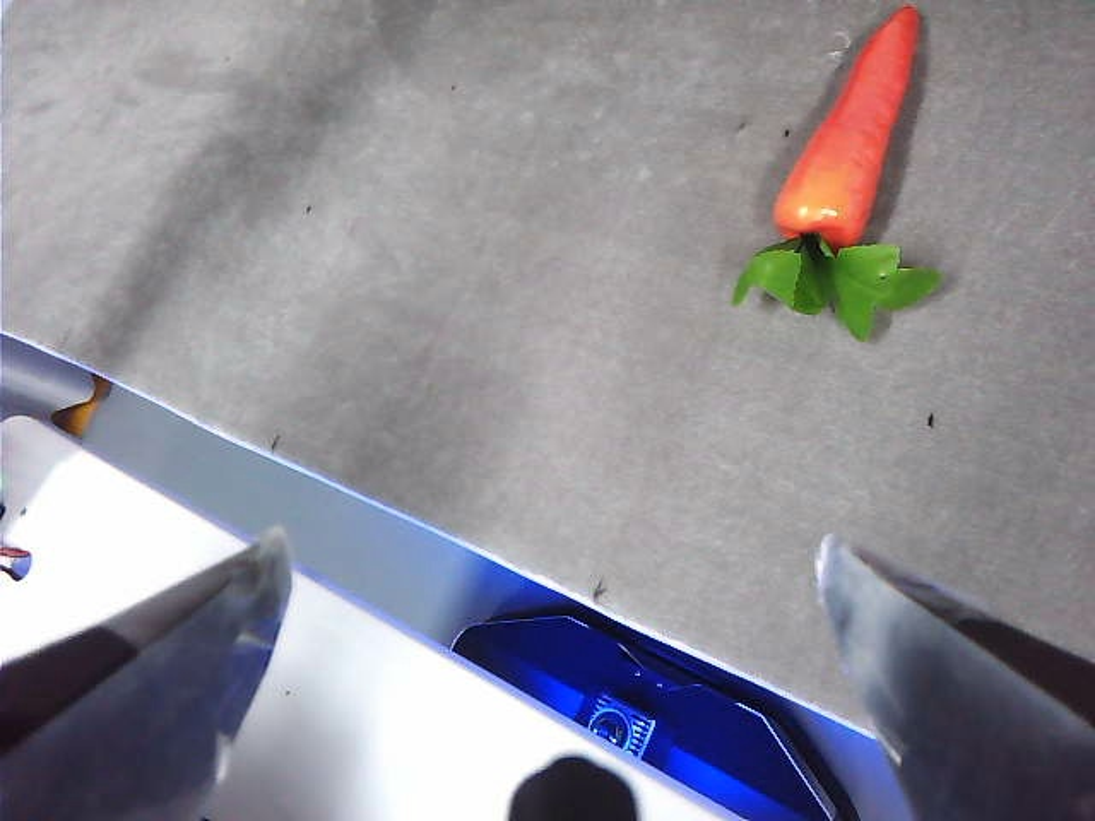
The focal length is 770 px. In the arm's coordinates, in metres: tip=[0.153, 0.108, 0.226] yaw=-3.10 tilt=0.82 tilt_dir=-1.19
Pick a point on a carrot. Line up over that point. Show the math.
Carrot: at (844, 165)
Spot straight below the gripper: (731, 659)
Error right in the image ~ 0.072 m
Error up in the image ~ 0.204 m
Image right, in the arm's axes = (cos(yaw), sin(yaw)) = (cos(-3.10), sin(-3.10)) = (-0.999, -0.042)
Image up, in the arm's axes = (-sin(yaw), cos(yaw)) = (0.042, -0.999)
Move = error right * image right + error up * image up = 0.072 * (-0.999, -0.042) + 0.204 * (0.042, -0.999) = (-0.063, -0.207) m
New position = tip + move = (0.153, 0.108) + (-0.063, -0.207) = (0.090, -0.099) m
Length of the move = sqrt((-0.063)**2 + (-0.207)**2) = 0.216 m
Lined up to begin with (within 0.02 m)? 0.216 >= 0.02, so no
